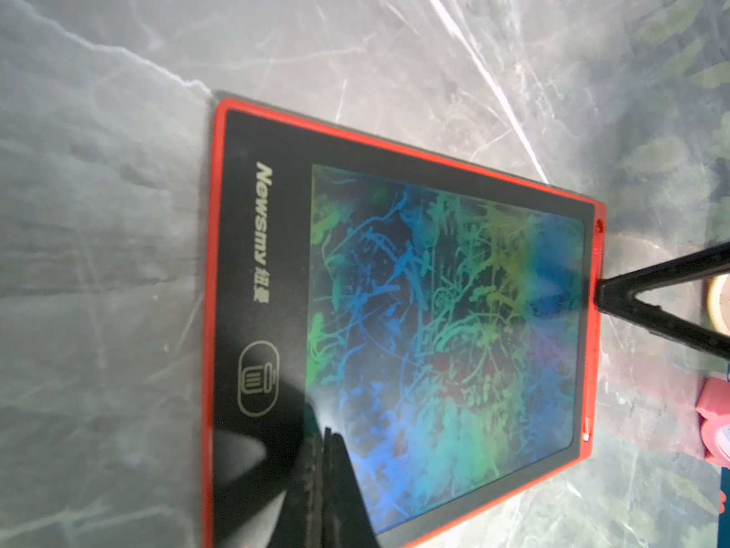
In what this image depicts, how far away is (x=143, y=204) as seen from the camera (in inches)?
2.76

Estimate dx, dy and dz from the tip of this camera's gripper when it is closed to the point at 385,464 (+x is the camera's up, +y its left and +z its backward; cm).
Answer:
(-1.3, -1.7, -1.6)

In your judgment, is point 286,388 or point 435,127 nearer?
point 286,388

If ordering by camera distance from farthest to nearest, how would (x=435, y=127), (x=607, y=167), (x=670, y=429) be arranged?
(x=670, y=429) > (x=607, y=167) > (x=435, y=127)

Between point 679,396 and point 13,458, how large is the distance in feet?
1.30

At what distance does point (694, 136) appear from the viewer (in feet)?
0.86

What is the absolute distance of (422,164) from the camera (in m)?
0.12

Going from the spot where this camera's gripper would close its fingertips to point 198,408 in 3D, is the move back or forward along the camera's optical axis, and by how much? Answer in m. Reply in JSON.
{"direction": "back", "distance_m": 0.017}

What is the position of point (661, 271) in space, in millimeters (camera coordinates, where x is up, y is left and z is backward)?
(1, -152, -175)

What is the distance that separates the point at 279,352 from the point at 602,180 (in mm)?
205

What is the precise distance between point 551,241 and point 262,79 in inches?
5.92

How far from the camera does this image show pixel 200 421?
7.8 centimetres

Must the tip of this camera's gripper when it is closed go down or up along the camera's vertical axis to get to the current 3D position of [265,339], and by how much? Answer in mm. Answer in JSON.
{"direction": "up", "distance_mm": 33}

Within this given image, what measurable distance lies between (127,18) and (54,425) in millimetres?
90

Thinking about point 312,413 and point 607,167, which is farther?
point 607,167

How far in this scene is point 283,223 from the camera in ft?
0.28

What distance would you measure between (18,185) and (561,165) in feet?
0.69

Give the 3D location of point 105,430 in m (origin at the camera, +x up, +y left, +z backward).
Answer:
(-0.036, 0.063, -0.068)

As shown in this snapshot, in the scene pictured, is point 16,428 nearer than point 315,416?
Yes

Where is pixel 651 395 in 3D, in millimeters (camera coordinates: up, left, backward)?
(-82, -205, -243)

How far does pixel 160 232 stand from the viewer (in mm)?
72

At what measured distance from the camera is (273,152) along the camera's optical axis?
0.08 meters

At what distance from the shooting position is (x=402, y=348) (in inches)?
4.43

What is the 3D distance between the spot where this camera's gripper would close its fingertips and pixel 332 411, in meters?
0.01

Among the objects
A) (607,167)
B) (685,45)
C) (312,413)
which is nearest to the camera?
(312,413)

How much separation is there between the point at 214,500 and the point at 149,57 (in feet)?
0.35

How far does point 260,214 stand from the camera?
8.3 centimetres
